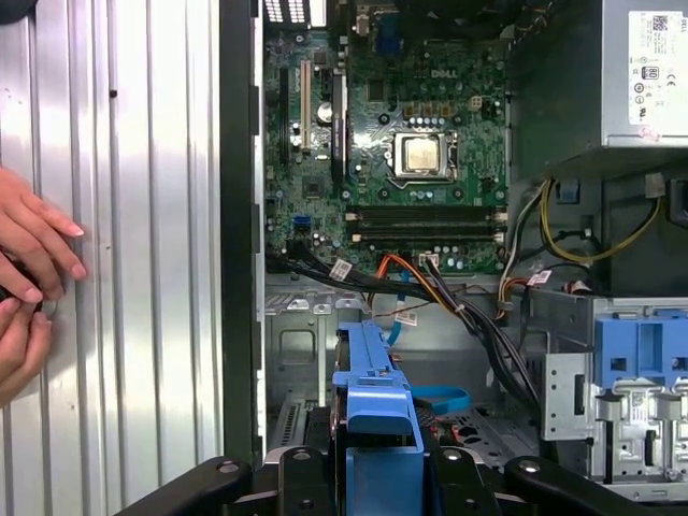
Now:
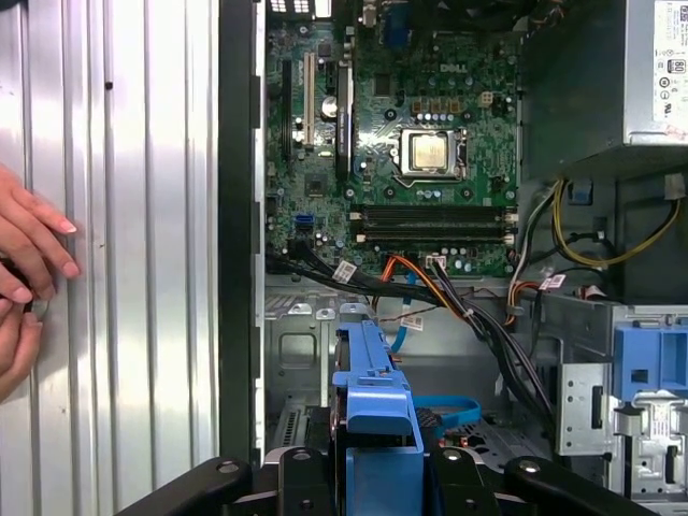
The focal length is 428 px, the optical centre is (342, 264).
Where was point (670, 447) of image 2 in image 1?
[648, 432]
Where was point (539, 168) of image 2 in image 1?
[527, 169]
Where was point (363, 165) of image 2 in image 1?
[358, 167]
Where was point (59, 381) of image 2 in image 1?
[68, 378]
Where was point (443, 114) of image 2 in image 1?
[434, 118]
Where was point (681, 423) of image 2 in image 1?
[658, 408]
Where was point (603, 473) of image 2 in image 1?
[586, 457]
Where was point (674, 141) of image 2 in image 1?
[649, 143]
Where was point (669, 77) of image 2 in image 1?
[643, 83]
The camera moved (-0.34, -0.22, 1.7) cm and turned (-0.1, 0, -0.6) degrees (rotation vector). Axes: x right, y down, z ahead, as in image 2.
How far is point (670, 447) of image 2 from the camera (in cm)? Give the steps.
Same point in image 1: (648, 432)
Lens distortion: small
Without the rotation = (648, 432) rotated by (0.1, 0, 0.6) degrees = (646, 434)
Parallax in x = 646 - 670 = -24 px
Pixels from centre = 646 - 342 = 304 px
Depth = (focal length * move right - pixels from centre * move ahead) / parallax = (428 * (-0.34) - 304 * 1.7) / (-24) = (-145.52 - 516.8) / (-24) = -662.32 / (-24) = 27.6 cm
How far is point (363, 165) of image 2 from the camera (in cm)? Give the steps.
Same point in image 1: (358, 167)
Lens distortion: small
Without the rotation = (358, 167) rotated by (0.1, 0, 0.6) degrees = (359, 166)
Parallax in x = 359 - 363 = -4 px, too small to triangulate
Depth ~ 41.3 cm
